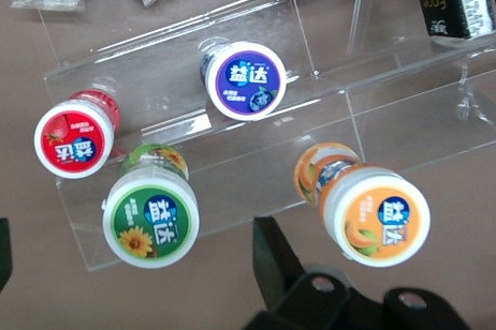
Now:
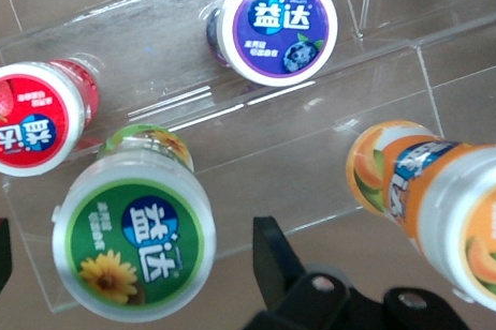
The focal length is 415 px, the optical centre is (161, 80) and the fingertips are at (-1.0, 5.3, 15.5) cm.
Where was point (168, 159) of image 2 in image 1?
[170, 171]
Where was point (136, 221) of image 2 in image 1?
[152, 209]
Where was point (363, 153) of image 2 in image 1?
[304, 165]
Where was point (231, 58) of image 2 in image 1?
[214, 101]
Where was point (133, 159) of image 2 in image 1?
[149, 172]
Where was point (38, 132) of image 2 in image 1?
[83, 149]
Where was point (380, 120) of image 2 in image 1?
[319, 139]
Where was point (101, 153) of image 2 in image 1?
[126, 165]
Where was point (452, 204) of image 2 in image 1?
[339, 202]
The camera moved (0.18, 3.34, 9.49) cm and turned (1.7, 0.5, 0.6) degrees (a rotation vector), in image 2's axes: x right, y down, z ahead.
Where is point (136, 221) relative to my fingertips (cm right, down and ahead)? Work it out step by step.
In image 1: (152, 209)
Lens distortion: small
Corrected for the turn = (152, 209) rotated by (-1.7, -0.5, -0.6) degrees = (150, 223)
Shift in x = 150 - 136 = 14 px
Pixels from centre = 150 - 161 = -11 px
Depth = (focal length * move right - pixels from centre * move ahead) / shift = (415 * 0.18 - (-11) * 9.49) / 14 = (74.7 - (-104.39)) / 14 = 179.09 / 14 = 12.8 cm
Right of the camera = (x - centre x) * depth / focal length = (136 - 161) * 12.8 / 415 = -0.8 cm
Down from the camera = (y - centre y) * depth / focal length = (221 - 80) * 12.8 / 415 = 4.3 cm
From the fingertips = (right, down, depth) - fingertips = (-0.8, 4.3, 12.8) - (-1.0, 5.3, 15.5) = (0.2, -1.0, -2.7) cm
Between the fingers? maybe
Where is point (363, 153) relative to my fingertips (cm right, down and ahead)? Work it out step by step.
In image 1: (304, 165)
Lens distortion: small
Corrected for the turn = (304, 165) rotated by (-1.7, -0.5, -0.6) degrees = (302, 176)
Shift in x = 302 - 363 = -61 px
Pixels from centre = 302 - 161 = 141 px
Depth = (focal length * move right - pixels from centre * move ahead) / shift = (415 * 0.18 - 141 * 9.49) / (-61) = (74.7 - 1338.09) / (-61) = -1263.39 / (-61) = 20.7 cm
Right of the camera = (x - centre x) * depth / focal length = (363 - 161) * 20.7 / 415 = 10.1 cm
Down from the camera = (y - centre y) * depth / focal length = (153 - 80) * 20.7 / 415 = 3.6 cm
From the fingertips = (right, down, depth) - fingertips = (10.1, 3.6, 20.7) - (-1.0, 5.3, 15.5) = (11.1, -1.7, 5.2) cm
Between the fingers? no
